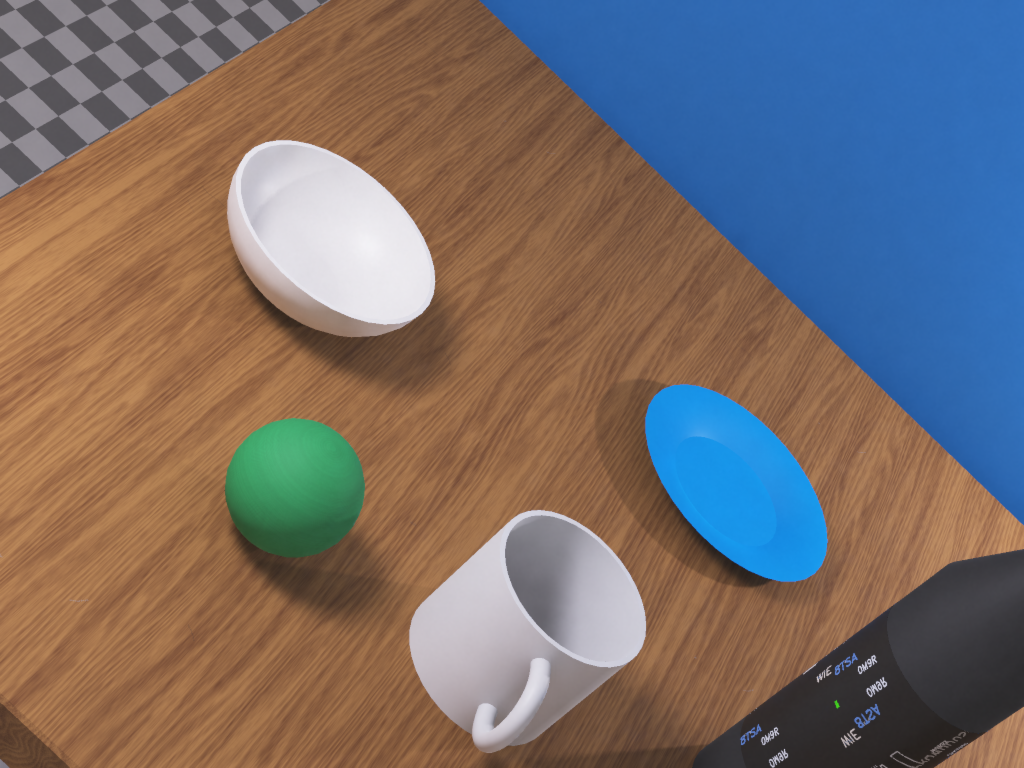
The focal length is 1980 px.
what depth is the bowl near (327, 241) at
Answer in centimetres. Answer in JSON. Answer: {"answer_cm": 113.6}
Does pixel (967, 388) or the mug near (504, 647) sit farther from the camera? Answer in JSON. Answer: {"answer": "pixel (967, 388)"}
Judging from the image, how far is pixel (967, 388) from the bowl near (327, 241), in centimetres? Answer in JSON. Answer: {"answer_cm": 55.7}
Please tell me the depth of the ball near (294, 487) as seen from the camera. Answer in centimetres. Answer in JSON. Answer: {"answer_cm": 91.7}
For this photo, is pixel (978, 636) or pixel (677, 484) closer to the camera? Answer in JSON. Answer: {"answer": "pixel (978, 636)"}
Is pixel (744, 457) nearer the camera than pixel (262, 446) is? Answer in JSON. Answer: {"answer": false}
